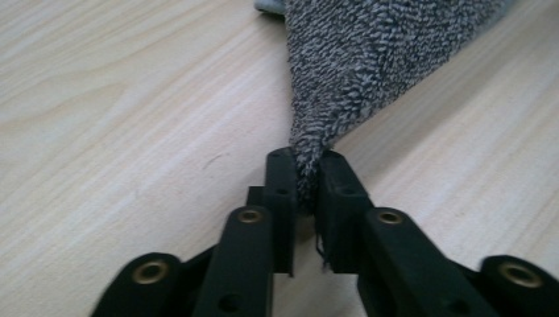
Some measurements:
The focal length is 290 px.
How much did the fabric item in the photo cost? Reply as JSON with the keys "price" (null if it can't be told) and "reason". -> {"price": null, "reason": "The photo doesn't show what the item cost."}
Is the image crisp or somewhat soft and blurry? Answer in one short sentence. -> The image is somewhat soft and blurry.
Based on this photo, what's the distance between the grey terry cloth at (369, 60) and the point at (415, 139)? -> 47 millimeters
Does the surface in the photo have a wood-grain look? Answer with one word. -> Yes
